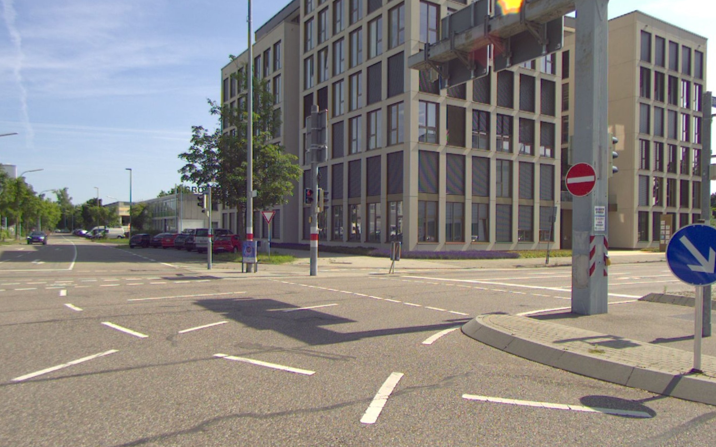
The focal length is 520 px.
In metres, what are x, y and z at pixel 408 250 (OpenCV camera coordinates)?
(3.26, 1.72, 33.98)

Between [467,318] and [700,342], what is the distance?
3.01m

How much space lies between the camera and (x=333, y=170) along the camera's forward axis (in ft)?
150

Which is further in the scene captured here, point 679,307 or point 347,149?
point 347,149

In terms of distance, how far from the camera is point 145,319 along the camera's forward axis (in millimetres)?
7927

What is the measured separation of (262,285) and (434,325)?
686 cm

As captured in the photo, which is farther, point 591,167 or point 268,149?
point 268,149

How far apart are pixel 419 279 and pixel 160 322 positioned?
9.57 m

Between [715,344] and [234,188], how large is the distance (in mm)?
28638

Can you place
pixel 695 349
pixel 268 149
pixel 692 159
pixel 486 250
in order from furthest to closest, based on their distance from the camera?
pixel 692 159 → pixel 486 250 → pixel 268 149 → pixel 695 349

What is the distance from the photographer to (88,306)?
30.2 ft

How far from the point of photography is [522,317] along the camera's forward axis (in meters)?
7.67

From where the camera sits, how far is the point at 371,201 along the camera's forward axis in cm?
4182

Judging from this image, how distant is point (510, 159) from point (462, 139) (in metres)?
5.64

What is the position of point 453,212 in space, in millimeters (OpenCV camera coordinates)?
(7323, -817, 40392)

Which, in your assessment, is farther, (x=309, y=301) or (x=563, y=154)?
(x=563, y=154)

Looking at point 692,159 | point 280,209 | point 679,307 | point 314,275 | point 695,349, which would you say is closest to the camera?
point 695,349

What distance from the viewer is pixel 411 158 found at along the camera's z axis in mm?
37529

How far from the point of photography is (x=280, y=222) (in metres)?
54.4

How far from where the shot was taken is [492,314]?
310 inches

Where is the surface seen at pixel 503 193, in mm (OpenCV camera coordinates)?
(11850, -2397, 43314)

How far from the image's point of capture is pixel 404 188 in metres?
37.5

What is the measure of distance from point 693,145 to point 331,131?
42963mm
